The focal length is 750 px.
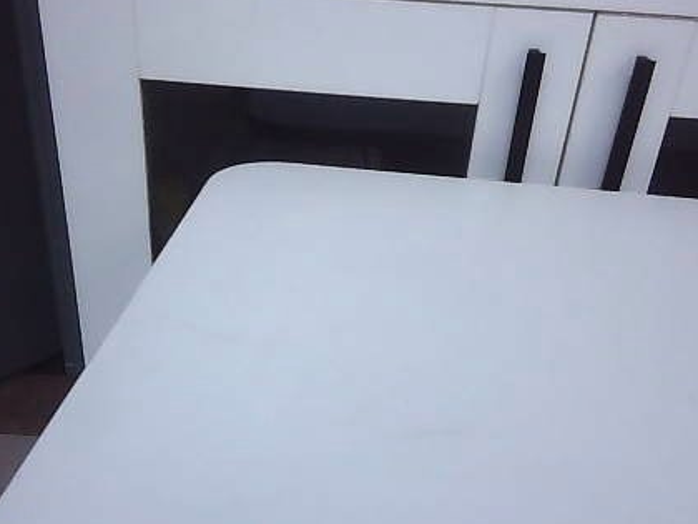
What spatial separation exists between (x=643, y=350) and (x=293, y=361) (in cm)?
17.2

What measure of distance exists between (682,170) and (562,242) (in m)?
0.182

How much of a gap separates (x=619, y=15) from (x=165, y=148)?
0.355m

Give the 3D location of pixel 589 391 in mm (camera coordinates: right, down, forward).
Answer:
(108, 58, 343)

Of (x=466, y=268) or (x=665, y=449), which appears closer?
(x=665, y=449)

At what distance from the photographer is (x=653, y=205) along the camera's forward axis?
540 millimetres

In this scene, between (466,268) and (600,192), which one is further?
(600,192)

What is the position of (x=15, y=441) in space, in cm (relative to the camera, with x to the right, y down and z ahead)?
(-62.7, 33.8, 139.1)

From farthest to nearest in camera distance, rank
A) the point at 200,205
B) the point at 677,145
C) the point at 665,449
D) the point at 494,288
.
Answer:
the point at 677,145, the point at 200,205, the point at 494,288, the point at 665,449

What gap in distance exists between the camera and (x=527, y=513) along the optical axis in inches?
10.80

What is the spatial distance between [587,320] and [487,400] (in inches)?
3.82

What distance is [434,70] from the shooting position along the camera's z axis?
0.571 metres

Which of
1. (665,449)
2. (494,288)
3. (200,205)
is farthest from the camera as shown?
(200,205)

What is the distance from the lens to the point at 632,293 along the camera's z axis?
0.426 metres

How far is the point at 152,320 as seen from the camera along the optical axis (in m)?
0.372

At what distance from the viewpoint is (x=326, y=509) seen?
0.269m

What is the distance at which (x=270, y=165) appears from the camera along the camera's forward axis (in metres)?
0.566

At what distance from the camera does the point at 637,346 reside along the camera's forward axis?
379 mm

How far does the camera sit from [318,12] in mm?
554

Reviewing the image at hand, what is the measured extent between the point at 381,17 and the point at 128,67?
197 millimetres

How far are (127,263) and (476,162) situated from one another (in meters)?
0.313

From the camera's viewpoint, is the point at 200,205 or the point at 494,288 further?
the point at 200,205

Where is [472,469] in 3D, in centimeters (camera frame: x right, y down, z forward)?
(4.8, 8.0, 29.2)
